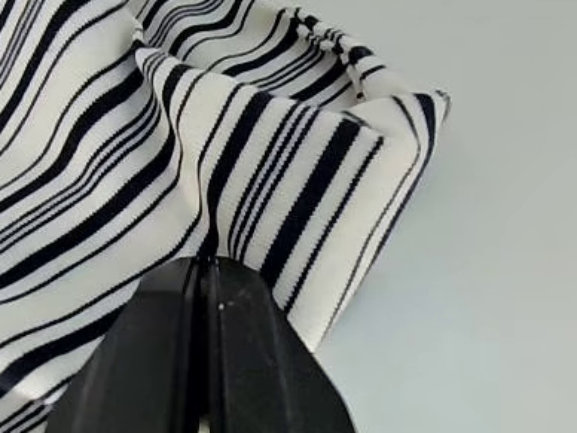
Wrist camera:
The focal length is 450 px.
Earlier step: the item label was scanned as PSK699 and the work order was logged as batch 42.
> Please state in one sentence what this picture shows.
The picture shows a black gripper at a piece of striped fabric that lies on a plain, pale surface.
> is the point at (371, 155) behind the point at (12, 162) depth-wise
no
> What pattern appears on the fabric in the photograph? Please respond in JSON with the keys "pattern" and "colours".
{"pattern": "stripes", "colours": ["white", "black"]}
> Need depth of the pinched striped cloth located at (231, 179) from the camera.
The camera is 0.098 m from the pinched striped cloth located at (231, 179).
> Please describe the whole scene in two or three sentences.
A white fabric with dark stripes of varying thickness lies rumpled across the left and centre of the view, with a fold near the top. Black gripper fingers reach in from the bottom edge and meet the fabric. The surface to the right is plain, pale grey and empty.
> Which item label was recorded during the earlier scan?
PSK699
